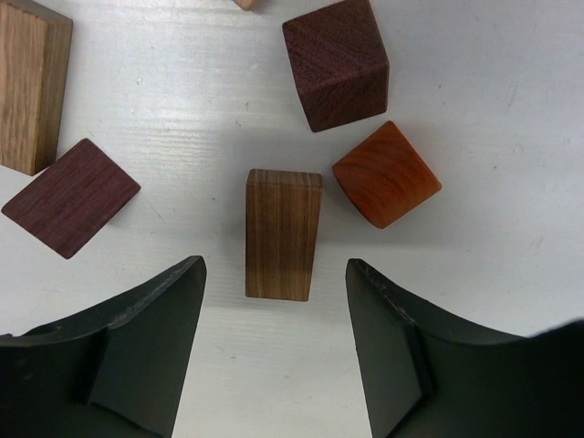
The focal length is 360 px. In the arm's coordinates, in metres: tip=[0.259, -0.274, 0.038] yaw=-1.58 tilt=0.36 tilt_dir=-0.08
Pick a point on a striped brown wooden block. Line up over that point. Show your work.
Striped brown wooden block: pixel (284, 233)
Going straight down, the gripper lands at: (275, 260)
Gap right in the image ~ 0.004 m
Gap up in the image ~ 0.013 m
Image right, in the arm's axes = (cos(yaw), sin(yaw)) = (cos(-1.58), sin(-1.58)) = (-0.009, -1.000)
Image up, in the arm's axes = (-sin(yaw), cos(yaw)) = (1.000, -0.009)
Move = gap right * image right + gap up * image up = 0.004 * (-0.009, -1.000) + 0.013 * (1.000, -0.009) = (0.013, -0.004) m
New position = tip + move = (0.259, -0.274) + (0.013, -0.004) = (0.272, -0.278) m
Distance to move = sqrt(0.013**2 + (-0.004)**2) = 0.014 m
Lined up already (within 0.02 m)? 0.014 < 0.02, so yes
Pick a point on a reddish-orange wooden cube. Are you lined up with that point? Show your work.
Reddish-orange wooden cube: pixel (388, 176)
Going straight down, the gripper lands at: (275, 260)
Gap right in the image ~ 0.043 m
Gap up in the image ~ 0.038 m
Image right, in the arm's axes = (cos(yaw), sin(yaw)) = (cos(-1.58), sin(-1.58)) = (-0.009, -1.000)
Image up, in the arm's axes = (-sin(yaw), cos(yaw)) = (1.000, -0.009)
Move = gap right * image right + gap up * image up = 0.043 * (-0.009, -1.000) + 0.038 * (1.000, -0.009) = (0.038, -0.043) m
New position = tip + move = (0.259, -0.274) + (0.038, -0.043) = (0.297, -0.317) m
Distance to move = sqrt(0.038**2 + (-0.043)**2) = 0.057 m
Lined up (within 0.02 m)? 0.057 >= 0.02, so no
